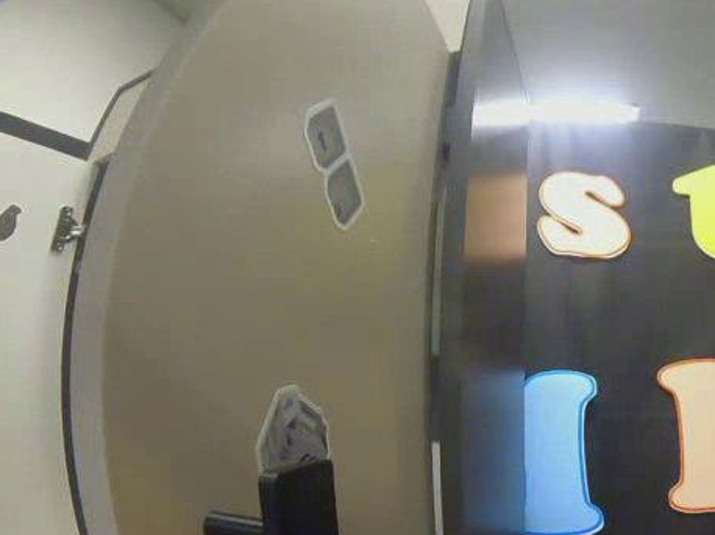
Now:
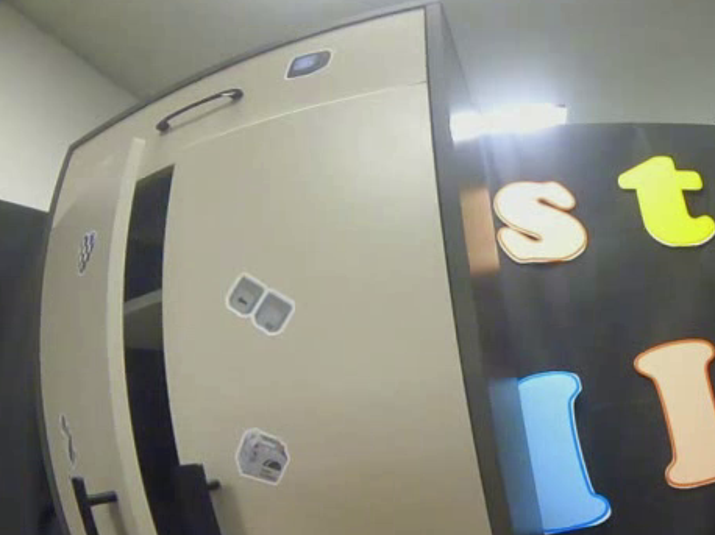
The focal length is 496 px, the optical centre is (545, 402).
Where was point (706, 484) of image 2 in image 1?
[709, 511]
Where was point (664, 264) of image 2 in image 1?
[706, 277]
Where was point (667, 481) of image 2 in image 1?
[669, 502]
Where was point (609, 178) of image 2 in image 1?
[664, 180]
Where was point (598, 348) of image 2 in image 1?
[621, 354]
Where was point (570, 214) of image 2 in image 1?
[617, 211]
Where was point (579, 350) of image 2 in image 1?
[601, 353]
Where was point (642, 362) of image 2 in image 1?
[665, 375]
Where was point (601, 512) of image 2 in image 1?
[593, 523]
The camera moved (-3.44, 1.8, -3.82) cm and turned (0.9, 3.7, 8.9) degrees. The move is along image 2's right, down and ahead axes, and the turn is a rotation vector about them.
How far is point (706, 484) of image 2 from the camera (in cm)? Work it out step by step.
In image 1: (709, 511)
Lens distortion: too large to triangulate
Depth ≈ 93.1 cm
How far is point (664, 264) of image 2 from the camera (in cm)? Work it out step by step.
In image 1: (706, 277)
Lens distortion: too large to triangulate
Depth ≈ 99.0 cm
